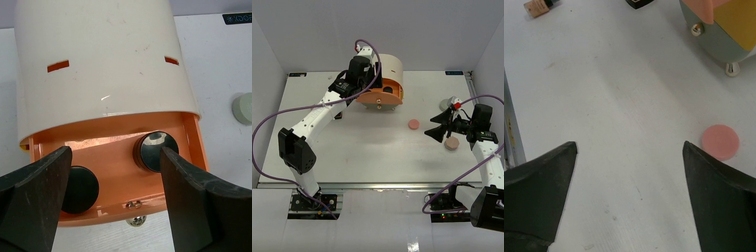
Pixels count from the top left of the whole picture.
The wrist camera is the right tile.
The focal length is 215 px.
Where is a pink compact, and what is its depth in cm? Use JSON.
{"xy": [720, 141], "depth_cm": 32.4}
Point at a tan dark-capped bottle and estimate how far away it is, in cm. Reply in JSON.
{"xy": [543, 3], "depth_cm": 55.6}
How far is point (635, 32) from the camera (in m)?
0.486
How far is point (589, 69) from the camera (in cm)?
45.7
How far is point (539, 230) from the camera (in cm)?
9.4
